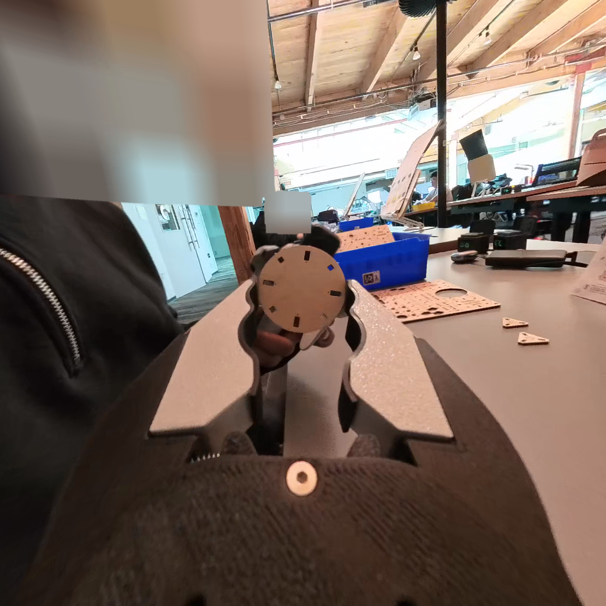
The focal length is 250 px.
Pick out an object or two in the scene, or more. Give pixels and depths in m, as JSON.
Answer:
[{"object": "grey table", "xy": [491, 393], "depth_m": 0.239}, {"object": "blue bin", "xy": [383, 262], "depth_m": 0.577}]

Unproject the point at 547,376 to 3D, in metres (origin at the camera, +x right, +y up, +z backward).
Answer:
(0.238, -0.071, -0.247)

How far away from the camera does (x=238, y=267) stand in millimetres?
2045

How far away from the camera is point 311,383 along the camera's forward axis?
306mm

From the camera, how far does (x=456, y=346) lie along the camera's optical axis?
32.3 cm

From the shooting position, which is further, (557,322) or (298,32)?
(298,32)

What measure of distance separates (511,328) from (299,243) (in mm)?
304

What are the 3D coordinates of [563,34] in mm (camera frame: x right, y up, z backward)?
(4711, 4860, -4603)

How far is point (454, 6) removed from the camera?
148.39 inches

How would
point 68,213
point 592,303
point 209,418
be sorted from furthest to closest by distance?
point 592,303 > point 68,213 > point 209,418

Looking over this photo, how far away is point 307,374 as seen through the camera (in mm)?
326

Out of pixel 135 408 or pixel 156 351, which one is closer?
pixel 135 408

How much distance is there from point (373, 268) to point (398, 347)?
0.52 m

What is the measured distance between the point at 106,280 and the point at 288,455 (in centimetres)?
22.2

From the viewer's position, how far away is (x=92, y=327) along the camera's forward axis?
202 mm

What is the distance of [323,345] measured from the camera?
304 mm

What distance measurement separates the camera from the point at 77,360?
18.2cm

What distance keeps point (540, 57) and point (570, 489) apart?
8054 millimetres
